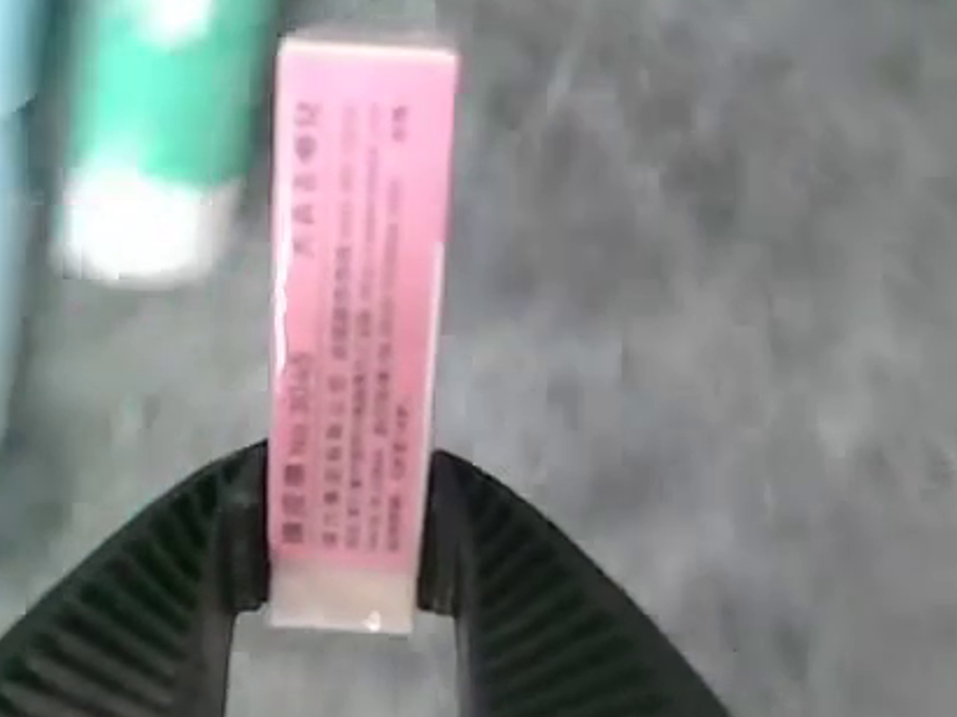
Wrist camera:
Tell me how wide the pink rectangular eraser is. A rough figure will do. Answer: Just about 17 mm.
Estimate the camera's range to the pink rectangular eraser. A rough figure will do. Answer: That's 104 mm.
